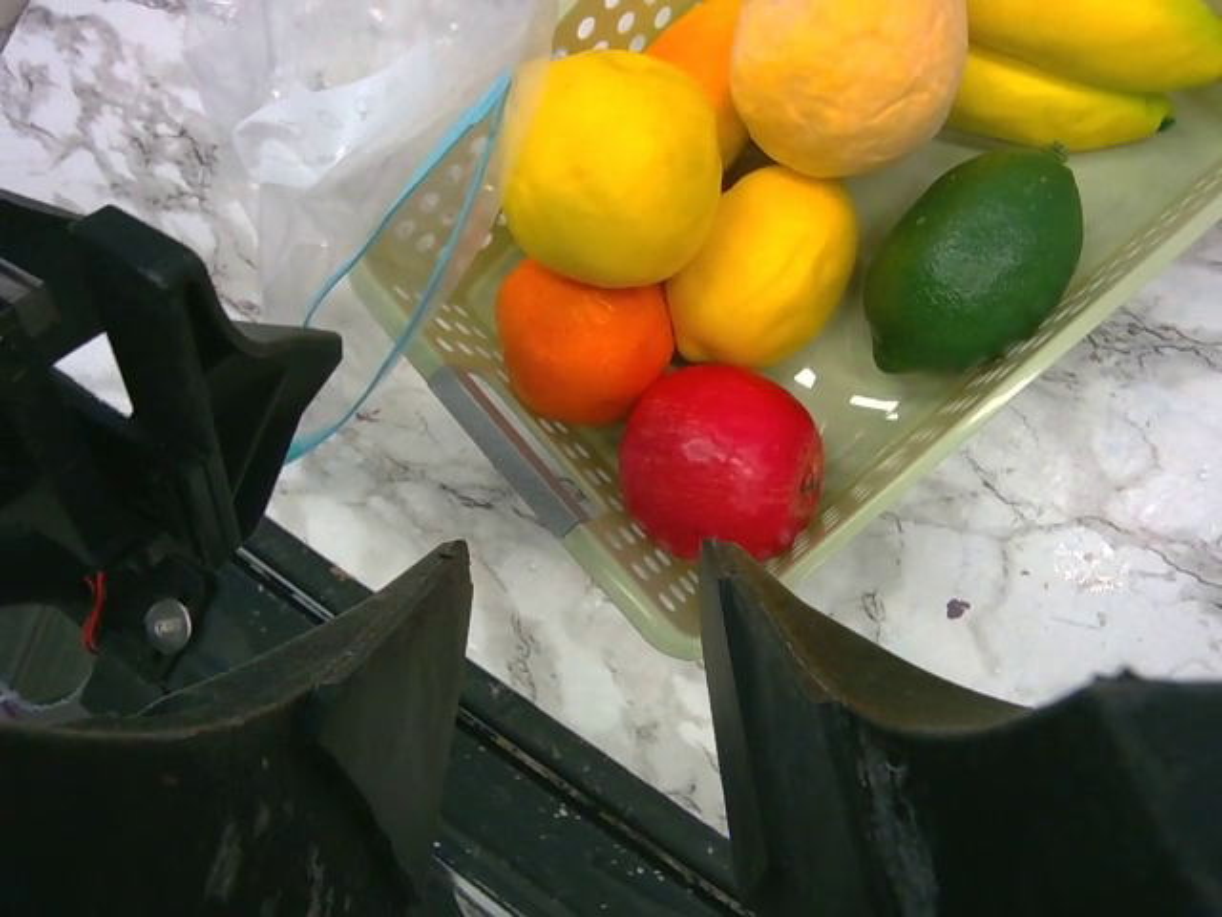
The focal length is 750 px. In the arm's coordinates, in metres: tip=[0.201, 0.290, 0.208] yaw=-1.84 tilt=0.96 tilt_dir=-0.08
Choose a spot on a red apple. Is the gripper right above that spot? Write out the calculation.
Red apple: at (722, 449)
Spot straight below the gripper: (721, 534)
Error right in the picture ≈ 0.012 m
Error up in the picture ≈ 0.030 m
Picture right, in the arm's axes = (cos(yaw), sin(yaw)) = (cos(-1.84), sin(-1.84)) = (-0.266, -0.964)
Picture up, in the arm's axes = (-sin(yaw), cos(yaw)) = (0.964, -0.266)
Move = error right × picture right + error up × picture up = 0.012 × (-0.266, -0.964) + 0.030 × (0.964, -0.266) = (0.026, -0.020) m
New position = tip + move = (0.201, 0.290) + (0.026, -0.020) = (0.227, 0.270) m
Distance to move = √(0.026² + (-0.020)²) = 0.033 m
Lined up (within 0.02 m)? 0.033 ≥ 0.02, so no
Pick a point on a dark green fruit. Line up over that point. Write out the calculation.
Dark green fruit: at (978, 262)
Spot straight below the gripper: (721, 534)
Error right in the picture ≈ 0.098 m
Error up in the picture ≈ 0.090 m
Picture right, in the arm's axes = (cos(yaw), sin(yaw)) = (cos(-1.84), sin(-1.84)) = (-0.266, -0.964)
Picture up, in the arm's axes = (-sin(yaw), cos(yaw)) = (0.964, -0.266)
Move = error right × picture right + error up × picture up = 0.098 × (-0.266, -0.964) + 0.090 × (0.964, -0.266) = (0.061, -0.118) m
New position = tip + move = (0.201, 0.290) + (0.061, -0.118) = (0.262, 0.172) m
Distance to move = √(0.061² + (-0.118)²) = 0.133 m
Lined up before moving (within 0.02 m)? 0.133 ≥ 0.02, so no
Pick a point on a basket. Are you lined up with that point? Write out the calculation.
Basket: at (1152, 195)
Spot straight below the gripper: (721, 534)
Error right in the picture ≈ 0.173 m
Error up in the picture ≈ 0.129 m
Picture right, in the arm's axes = (cos(yaw), sin(yaw)) = (cos(-1.84), sin(-1.84)) = (-0.266, -0.964)
Picture up, in the arm's axes = (-sin(yaw), cos(yaw)) = (0.964, -0.266)
Move = error right × picture right + error up × picture up = 0.173 × (-0.266, -0.964) + 0.129 × (0.964, -0.266) = (0.078, -0.201) m
New position = tip + move = (0.201, 0.290) + (0.078, -0.201) = (0.279, 0.089) m
Distance to move = √(0.078² + (-0.201)²) = 0.216 m
Lined up (within 0.02 m)? 0.216 ≥ 0.02, so no
